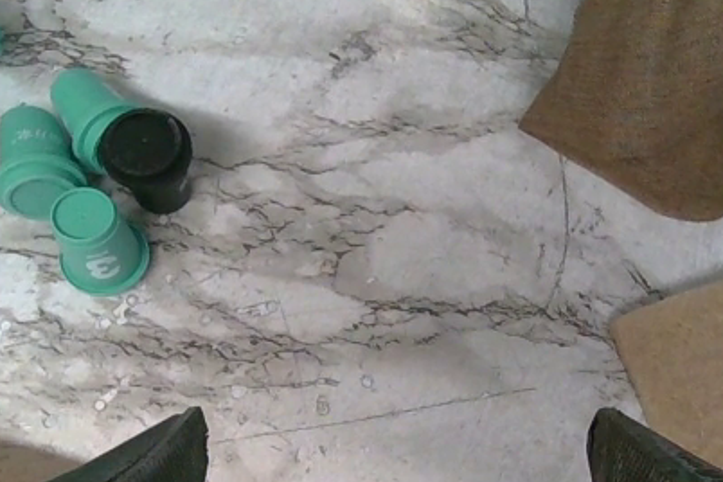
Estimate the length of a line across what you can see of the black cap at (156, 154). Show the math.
Actual span ≈ 3.3 cm
Edges: (126, 185), (184, 127)
Apparent span = √((184 - 126)² + (185 - 127)²) = 82 px
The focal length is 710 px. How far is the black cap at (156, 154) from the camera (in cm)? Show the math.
Depth = focal length · actual span / apparent span = 710 · 3.3 / 82 = 28.6 cm
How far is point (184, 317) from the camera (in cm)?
30.7
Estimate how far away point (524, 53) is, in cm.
36.7
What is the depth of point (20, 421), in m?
0.287
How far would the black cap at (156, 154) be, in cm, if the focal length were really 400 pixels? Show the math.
Depth = focal length · actual span / apparent span = 400 · 3.3 / 82 = 16.1 cm
